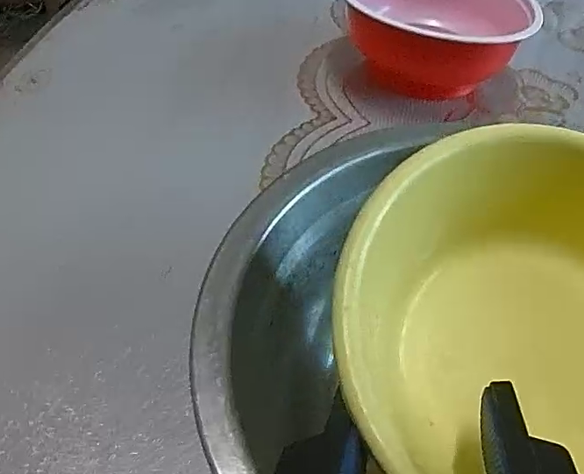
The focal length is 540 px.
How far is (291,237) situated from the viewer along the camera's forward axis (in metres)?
0.157

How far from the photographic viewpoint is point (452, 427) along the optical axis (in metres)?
0.125

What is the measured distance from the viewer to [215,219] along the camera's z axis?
0.223m

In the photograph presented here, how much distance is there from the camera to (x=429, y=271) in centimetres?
14.3

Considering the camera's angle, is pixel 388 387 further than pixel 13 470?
No

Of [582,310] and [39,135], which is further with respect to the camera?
[39,135]

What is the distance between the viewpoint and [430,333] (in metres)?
0.138

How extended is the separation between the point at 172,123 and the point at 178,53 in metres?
0.069

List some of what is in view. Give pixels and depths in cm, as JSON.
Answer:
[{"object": "table", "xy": [79, 186], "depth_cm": 23.7}, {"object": "steel basin", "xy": [264, 289], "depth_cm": 14.7}, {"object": "yellow bowl", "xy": [543, 315], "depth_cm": 14.0}]

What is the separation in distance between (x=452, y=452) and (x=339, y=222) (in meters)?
0.078

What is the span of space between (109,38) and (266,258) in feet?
0.828

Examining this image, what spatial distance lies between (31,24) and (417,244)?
2.320 m

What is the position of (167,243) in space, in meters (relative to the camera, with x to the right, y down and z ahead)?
(-0.051, 0.002, 0.215)

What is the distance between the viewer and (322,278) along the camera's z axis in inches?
6.47

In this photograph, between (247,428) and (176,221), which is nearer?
(247,428)

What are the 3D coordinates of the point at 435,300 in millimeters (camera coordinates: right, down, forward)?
(39, 18, 142)

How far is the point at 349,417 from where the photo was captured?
100 mm

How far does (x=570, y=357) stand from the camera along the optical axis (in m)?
0.134
